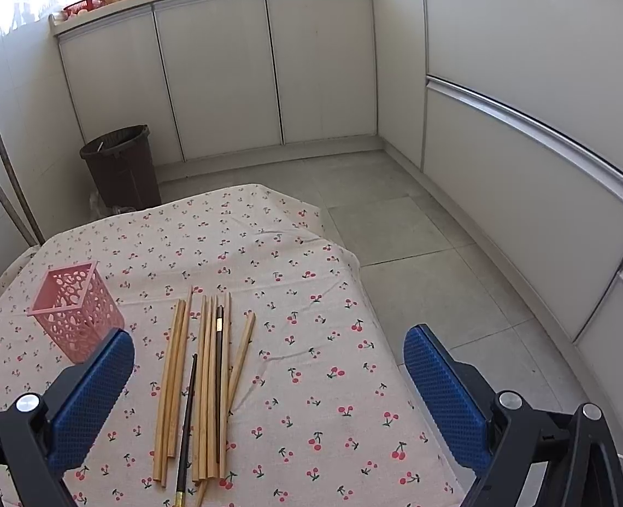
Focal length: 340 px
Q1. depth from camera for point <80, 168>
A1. Somewhere near 102.1 centimeters.

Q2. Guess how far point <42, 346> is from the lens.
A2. It's about 33.7 centimeters away.

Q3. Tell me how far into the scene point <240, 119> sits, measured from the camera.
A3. Point <240, 119> sits about 118.7 centimeters away.

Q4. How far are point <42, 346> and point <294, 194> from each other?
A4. 92.3 centimeters

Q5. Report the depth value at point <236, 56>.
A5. 102.8 centimeters, roughly.

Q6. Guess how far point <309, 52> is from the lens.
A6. About 107.5 centimeters.

